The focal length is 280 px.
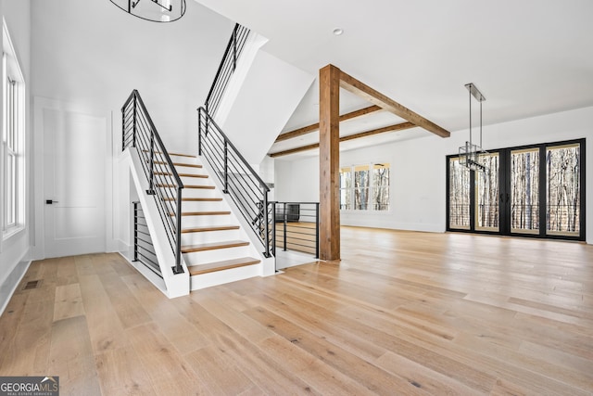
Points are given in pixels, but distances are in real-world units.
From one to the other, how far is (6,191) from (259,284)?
2750mm

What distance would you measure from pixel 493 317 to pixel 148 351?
2251mm

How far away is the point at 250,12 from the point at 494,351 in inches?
134

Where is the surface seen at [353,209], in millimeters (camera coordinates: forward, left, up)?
(10156, -2070, -404)

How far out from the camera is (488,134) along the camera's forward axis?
698 cm

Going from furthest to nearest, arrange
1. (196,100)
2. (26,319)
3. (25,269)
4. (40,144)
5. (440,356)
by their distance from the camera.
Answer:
(196,100) → (40,144) → (25,269) → (26,319) → (440,356)

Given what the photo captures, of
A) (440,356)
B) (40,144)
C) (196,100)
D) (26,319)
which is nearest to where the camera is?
(440,356)

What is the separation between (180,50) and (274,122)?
2735mm

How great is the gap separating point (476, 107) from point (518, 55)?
2.11m

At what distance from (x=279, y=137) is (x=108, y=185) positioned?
4763 millimetres

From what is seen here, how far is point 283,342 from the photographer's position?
1631 millimetres

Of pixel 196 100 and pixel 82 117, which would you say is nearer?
pixel 82 117

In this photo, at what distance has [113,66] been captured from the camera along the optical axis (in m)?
4.86

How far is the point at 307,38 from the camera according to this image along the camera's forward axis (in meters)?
3.29

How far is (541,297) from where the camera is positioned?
2424mm

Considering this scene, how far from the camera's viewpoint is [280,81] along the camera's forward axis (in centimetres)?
417

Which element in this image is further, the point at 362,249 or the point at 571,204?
the point at 571,204

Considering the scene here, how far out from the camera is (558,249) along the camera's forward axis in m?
4.94

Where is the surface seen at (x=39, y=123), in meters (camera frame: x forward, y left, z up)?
(4.03, 3.70, 1.07)

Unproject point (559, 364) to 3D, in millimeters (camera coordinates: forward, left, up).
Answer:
(1412, -1326, -842)

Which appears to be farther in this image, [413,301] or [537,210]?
[537,210]

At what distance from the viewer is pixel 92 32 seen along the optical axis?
4.70 m

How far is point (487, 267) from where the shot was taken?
3525 millimetres
